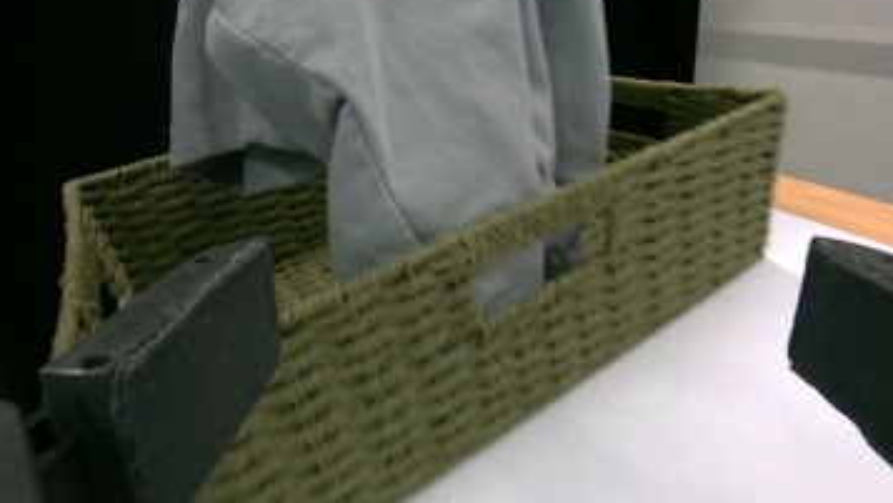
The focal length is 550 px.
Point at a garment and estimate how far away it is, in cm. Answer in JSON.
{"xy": [393, 73], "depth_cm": 21.3}
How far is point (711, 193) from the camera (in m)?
0.313
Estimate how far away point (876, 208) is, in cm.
44.3
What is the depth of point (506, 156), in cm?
24.1
